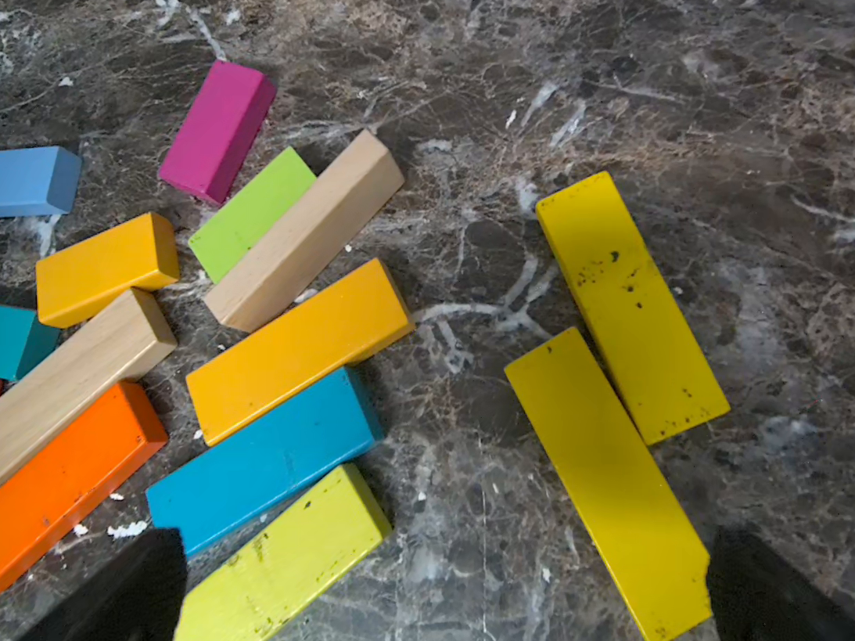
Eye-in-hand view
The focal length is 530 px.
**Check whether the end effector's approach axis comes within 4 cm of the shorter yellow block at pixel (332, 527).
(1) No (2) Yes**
1

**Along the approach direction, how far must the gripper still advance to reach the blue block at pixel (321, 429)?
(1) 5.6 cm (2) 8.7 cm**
2

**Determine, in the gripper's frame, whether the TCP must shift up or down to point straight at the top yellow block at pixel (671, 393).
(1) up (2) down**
2

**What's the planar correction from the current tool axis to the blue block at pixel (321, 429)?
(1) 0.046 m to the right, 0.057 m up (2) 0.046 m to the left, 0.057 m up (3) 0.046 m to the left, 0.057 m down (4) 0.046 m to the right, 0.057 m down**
3

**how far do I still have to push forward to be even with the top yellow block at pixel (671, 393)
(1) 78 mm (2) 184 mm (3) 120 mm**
1

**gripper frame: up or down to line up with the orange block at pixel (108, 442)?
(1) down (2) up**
1

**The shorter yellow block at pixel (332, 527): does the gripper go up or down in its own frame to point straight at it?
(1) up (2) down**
2

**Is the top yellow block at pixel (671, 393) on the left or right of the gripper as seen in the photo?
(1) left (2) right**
2

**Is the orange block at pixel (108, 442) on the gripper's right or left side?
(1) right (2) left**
2

